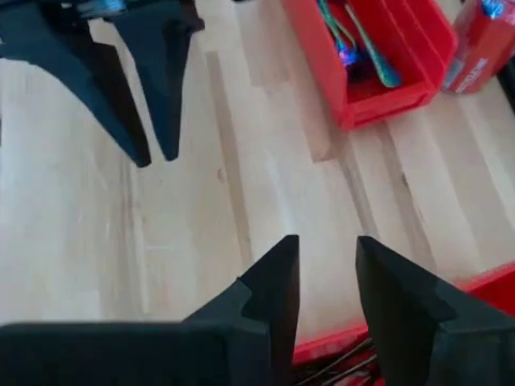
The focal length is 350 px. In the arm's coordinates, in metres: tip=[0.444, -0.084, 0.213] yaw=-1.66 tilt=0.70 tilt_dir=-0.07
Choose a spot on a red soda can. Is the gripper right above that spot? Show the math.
Red soda can: pixel (496, 23)
Where the gripper would land: (314, 292)
Offset right in the picture ≈ 0.151 m
Offset up in the picture ≈ 0.208 m
Picture right, in the arm's axes = (cos(yaw), sin(yaw)) = (cos(-1.66), sin(-1.66)) = (-0.089, -0.996)
Picture up, in the arm's axes = (-sin(yaw), cos(yaw)) = (0.996, -0.089)
Move = offset right × picture right + offset up × picture up = 0.151 × (-0.089, -0.996) + 0.208 × (0.996, -0.089) = (0.194, -0.169) m
Goal = tip + move = (0.444, -0.084) + (0.194, -0.169) = (0.638, -0.253) m
Distance to move = √(0.194² + (-0.169)²) = 0.257 m
Lined up (within 0.02 m)? 0.257 ≥ 0.02, so no
